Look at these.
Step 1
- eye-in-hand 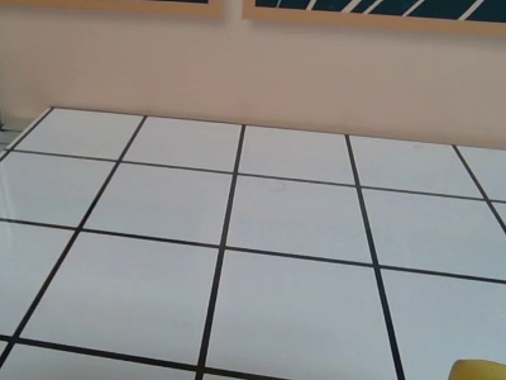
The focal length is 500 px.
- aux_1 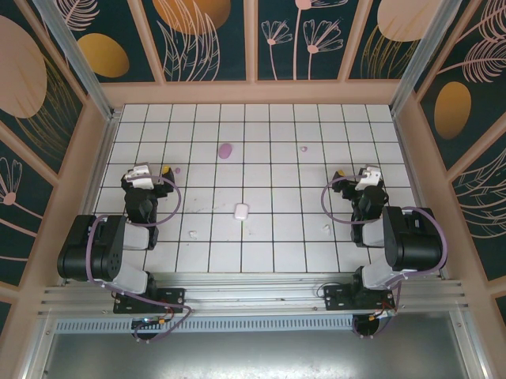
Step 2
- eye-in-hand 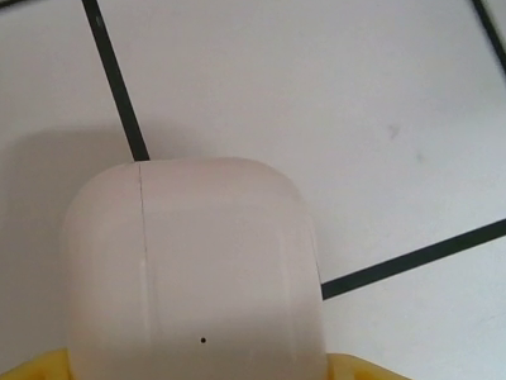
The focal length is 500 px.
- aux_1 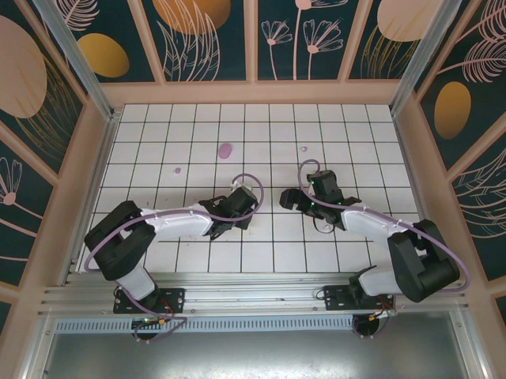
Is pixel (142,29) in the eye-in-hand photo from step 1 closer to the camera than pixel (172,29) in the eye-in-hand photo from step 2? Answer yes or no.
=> No.
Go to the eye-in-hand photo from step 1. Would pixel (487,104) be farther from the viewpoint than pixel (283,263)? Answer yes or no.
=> Yes.
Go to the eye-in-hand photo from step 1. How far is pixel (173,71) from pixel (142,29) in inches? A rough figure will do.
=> 2
